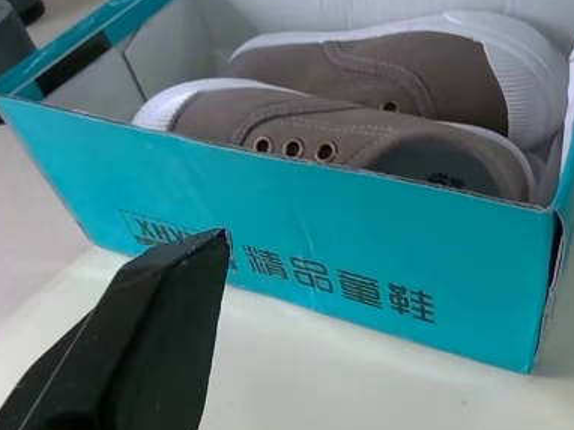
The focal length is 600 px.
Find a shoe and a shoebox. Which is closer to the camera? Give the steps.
Shoe: at (248, 115), depth ~ 19.8 cm
Shoebox: at (448, 269), depth ~ 16.3 cm
Depths: 16.3 < 19.8
Answer: shoebox
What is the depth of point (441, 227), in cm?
15.3
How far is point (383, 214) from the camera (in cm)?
15.8
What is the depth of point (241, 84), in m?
0.209
